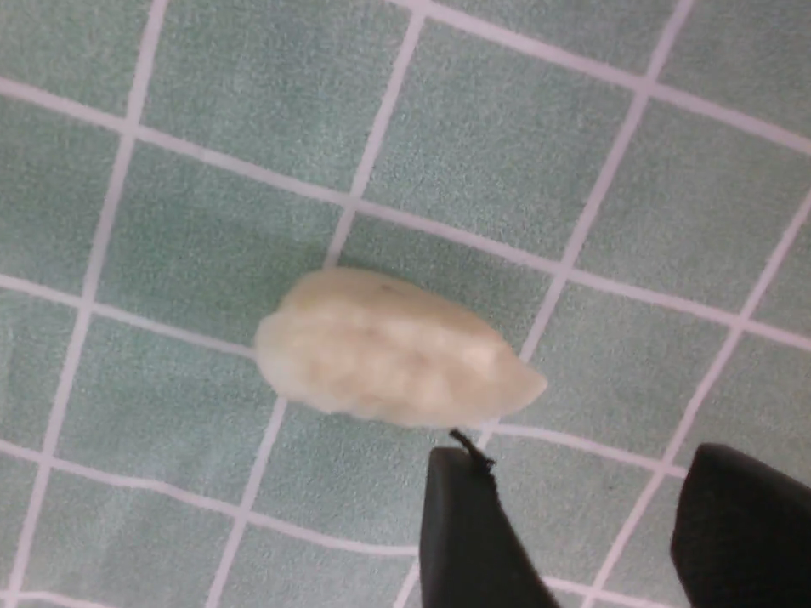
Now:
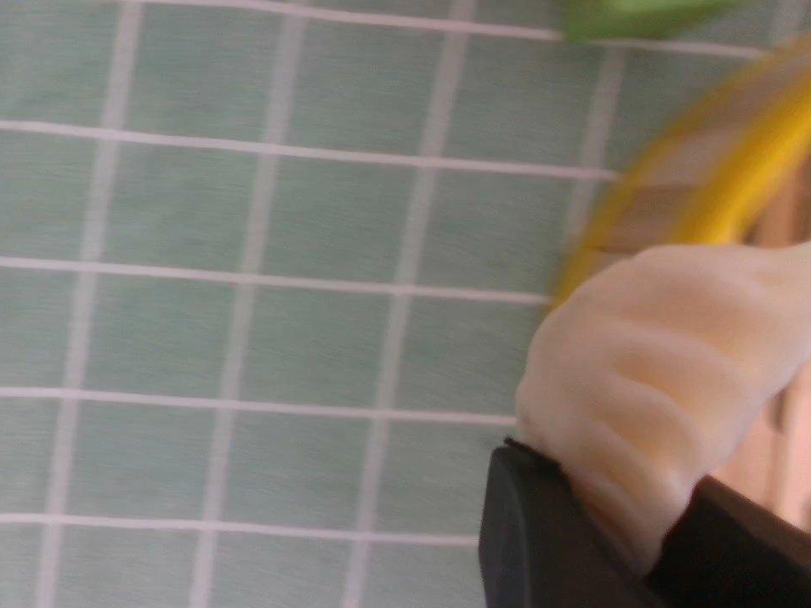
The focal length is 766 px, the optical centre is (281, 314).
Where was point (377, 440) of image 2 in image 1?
[727, 363]
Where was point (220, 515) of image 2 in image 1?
[506, 407]
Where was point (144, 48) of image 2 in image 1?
out of view
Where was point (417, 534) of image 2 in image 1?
hidden
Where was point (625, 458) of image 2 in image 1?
moved
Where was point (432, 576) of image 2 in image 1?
hidden
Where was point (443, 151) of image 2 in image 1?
out of view
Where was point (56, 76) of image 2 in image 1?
out of view
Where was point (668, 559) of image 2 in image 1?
on the gripper
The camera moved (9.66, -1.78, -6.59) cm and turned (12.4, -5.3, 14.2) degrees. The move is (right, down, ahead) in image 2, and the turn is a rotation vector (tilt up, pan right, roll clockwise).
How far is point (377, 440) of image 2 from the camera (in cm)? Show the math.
Match in image 1: (727, 363)
Lens distortion: small
Without the rotation = (727, 363) rotated by (-12.4, 5.3, -14.2) degrees = (858, 409)
Disparity in x = 858 - 377 = 481 px
Pixels from centre = 858 - 281 = 577 px
Depth = (focal length * move right - pixels from centre * move ahead) / disparity = (766 * 9.66 - 577 * (-6.59)) / 481 = (7399.56 - (-3802.43)) / 481 = 11201.99 / 481 = 23.3 cm
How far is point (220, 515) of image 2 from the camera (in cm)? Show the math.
Match in image 1: (506, 407)
Lens distortion: small
Without the rotation = (506, 407) rotated by (-12.4, 5.3, -14.2) degrees = (636, 514)
Disparity in x = 636 - 220 = 416 px
Pixels from centre = 636 - 281 = 355 px
Depth = (focal length * move right - pixels from centre * move ahead) / disparity = (766 * 9.66 - 355 * (-6.59)) / 416 = (7399.56 - (-2339.45)) / 416 = 9739.01 / 416 = 23.4 cm
